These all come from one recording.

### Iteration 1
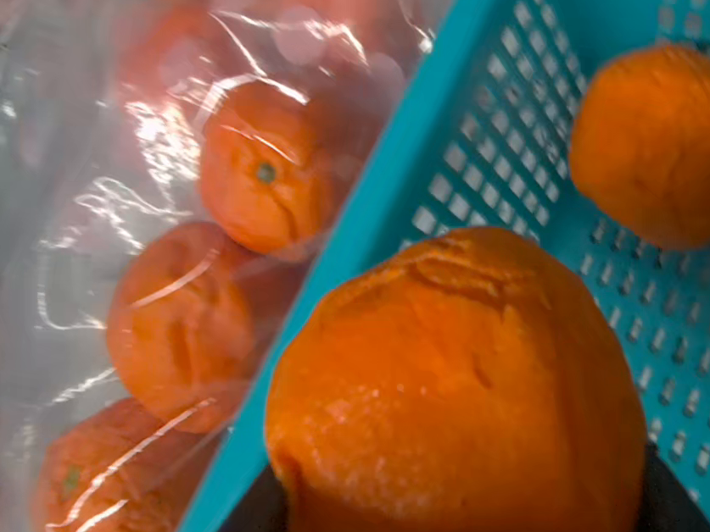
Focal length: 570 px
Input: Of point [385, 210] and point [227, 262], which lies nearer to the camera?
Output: Point [385, 210].
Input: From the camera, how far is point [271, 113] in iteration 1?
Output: 22.2 centimeters.

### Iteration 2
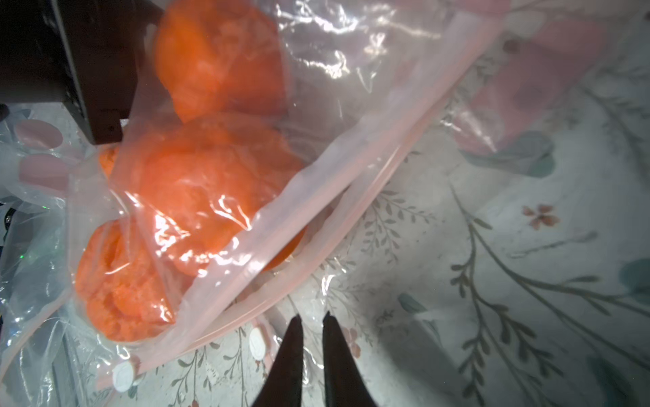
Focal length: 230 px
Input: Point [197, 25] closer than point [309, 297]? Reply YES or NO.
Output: YES.
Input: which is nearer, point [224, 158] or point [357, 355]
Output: Point [224, 158].
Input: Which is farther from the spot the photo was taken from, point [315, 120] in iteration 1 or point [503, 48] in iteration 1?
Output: Point [315, 120] in iteration 1.
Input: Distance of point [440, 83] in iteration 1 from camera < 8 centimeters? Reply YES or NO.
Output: NO.

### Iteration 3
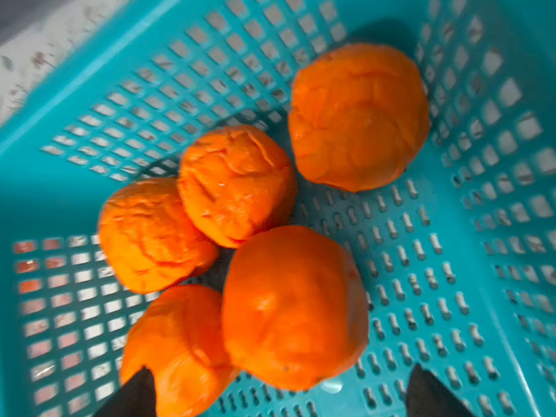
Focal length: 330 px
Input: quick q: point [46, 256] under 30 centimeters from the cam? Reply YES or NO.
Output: YES.
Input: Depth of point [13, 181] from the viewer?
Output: 18.8 centimeters.
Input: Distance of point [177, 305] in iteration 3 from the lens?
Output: 18.0 centimeters.

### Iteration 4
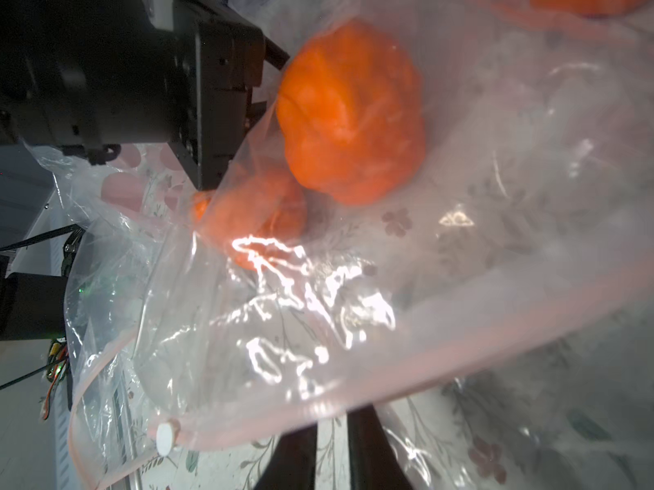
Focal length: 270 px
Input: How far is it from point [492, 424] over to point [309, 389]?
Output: 8.7 centimeters.

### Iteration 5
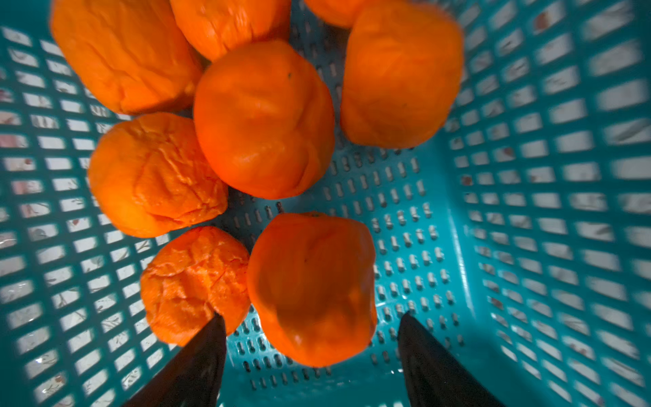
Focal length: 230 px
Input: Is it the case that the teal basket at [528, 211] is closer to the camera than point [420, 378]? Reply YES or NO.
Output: NO.
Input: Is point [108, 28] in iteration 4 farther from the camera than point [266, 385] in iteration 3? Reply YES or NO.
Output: NO.
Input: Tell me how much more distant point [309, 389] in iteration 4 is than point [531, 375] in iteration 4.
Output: 4.3 centimeters.
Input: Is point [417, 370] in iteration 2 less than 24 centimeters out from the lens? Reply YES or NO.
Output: YES.
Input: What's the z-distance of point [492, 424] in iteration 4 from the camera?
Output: 11.2 centimeters.
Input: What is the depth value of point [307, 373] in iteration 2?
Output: 12.5 centimeters.
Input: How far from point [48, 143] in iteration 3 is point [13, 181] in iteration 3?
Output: 2.8 centimeters.
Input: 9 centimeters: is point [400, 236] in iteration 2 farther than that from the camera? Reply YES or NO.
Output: YES.
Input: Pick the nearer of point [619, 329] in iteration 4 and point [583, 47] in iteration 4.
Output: Point [619, 329] in iteration 4.
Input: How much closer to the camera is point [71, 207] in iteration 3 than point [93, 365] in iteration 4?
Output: 6.7 centimeters.
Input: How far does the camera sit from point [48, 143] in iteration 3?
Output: 18.7 centimeters.
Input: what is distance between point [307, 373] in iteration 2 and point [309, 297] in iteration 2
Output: 3.7 centimeters.
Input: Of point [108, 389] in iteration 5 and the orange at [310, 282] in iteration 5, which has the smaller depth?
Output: The orange at [310, 282] in iteration 5.
